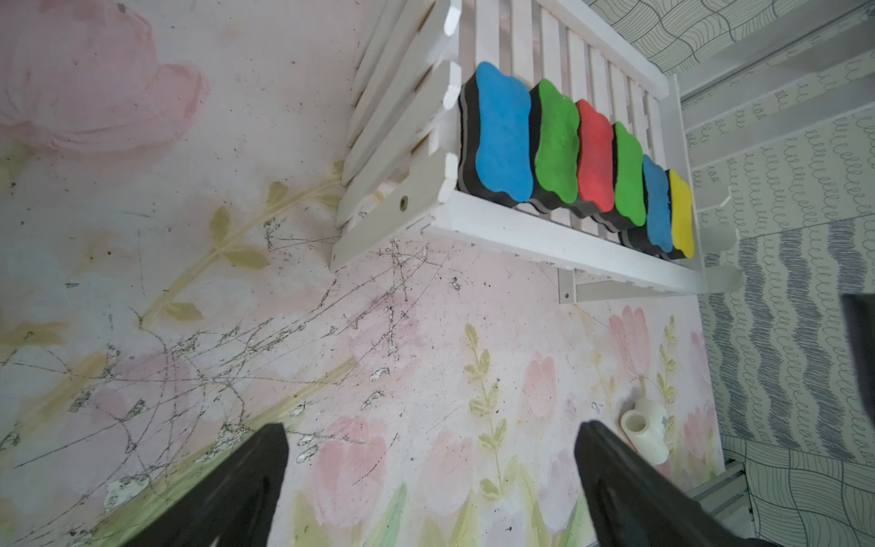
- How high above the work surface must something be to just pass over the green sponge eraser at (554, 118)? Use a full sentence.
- Measured up from the work surface, the highest point of the green sponge eraser at (554, 118) is at 153 millimeters.
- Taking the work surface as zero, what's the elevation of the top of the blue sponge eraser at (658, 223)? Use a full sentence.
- The top of the blue sponge eraser at (658, 223) is 152 millimeters above the work surface.
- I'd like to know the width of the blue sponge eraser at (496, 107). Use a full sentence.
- The span of the blue sponge eraser at (496, 107) from edge to edge is 37 millimeters.
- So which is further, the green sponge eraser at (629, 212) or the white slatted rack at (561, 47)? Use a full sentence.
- Comparing how far the green sponge eraser at (629, 212) and the white slatted rack at (561, 47) are from the camera, the farther is the white slatted rack.
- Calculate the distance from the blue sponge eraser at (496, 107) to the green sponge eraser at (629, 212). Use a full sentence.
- The estimated distance from the green sponge eraser at (629, 212) to the blue sponge eraser at (496, 107) is 122 millimeters.
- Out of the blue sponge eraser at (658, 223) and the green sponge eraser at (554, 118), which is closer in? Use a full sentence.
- Of the two, the blue sponge eraser at (658, 223) and the green sponge eraser at (554, 118), the one nearest the camera is the green sponge eraser.
